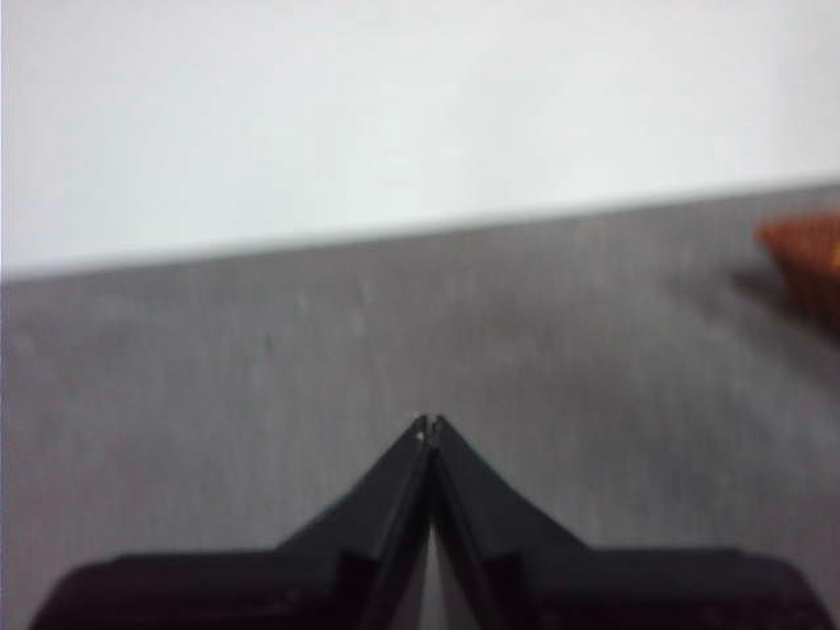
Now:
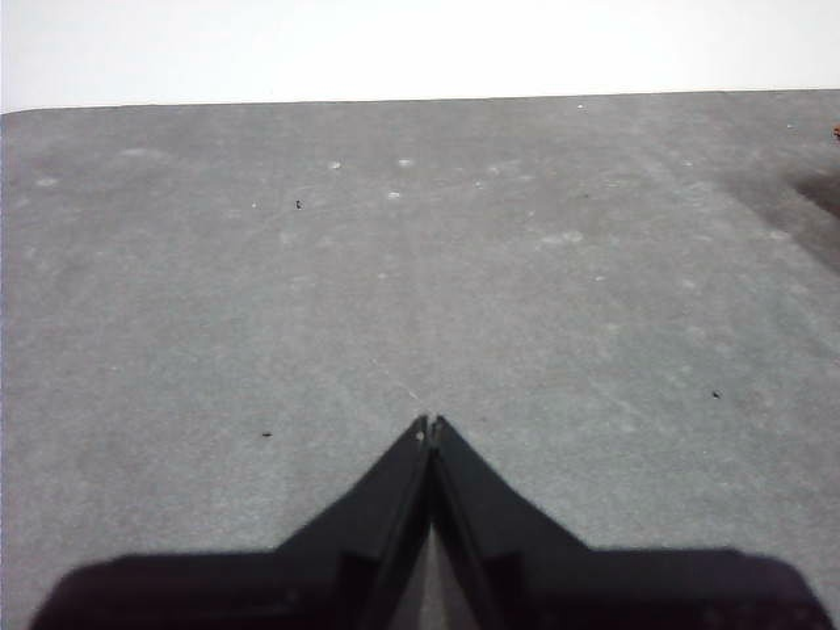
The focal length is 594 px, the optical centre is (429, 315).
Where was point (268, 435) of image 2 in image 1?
hidden
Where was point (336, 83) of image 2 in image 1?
[304, 230]
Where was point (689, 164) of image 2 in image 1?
[629, 272]
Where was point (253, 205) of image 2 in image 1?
[228, 348]
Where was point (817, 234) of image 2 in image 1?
[750, 324]
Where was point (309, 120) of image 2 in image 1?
[279, 265]
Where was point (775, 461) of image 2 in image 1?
hidden
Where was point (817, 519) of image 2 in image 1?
hidden
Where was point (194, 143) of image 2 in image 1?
[172, 297]
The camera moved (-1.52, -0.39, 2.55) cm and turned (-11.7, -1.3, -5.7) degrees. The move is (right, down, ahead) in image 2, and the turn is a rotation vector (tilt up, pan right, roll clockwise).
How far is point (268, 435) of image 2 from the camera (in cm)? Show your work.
Same point in image 1: hidden, so can't triangulate
Estimated depth ≈ 27.3 cm
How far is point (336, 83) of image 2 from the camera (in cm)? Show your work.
Same point in image 1: (304, 230)
Lens distortion: small
With the camera's turn undone = (304, 230) rotated by (11.7, 1.3, 5.7) degrees = (327, 89)
Parallax in x = 327 − 336 = -9 px, too small to triangulate
Estimated depth ≈ 68.5 cm
